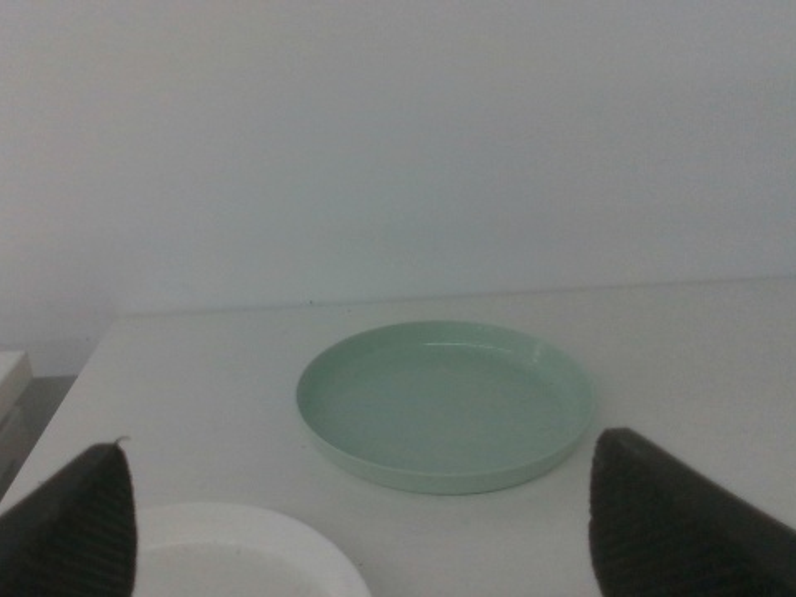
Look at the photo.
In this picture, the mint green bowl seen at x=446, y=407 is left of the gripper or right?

Looks like right.

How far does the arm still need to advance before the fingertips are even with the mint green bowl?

Around 32.6 centimetres to go.

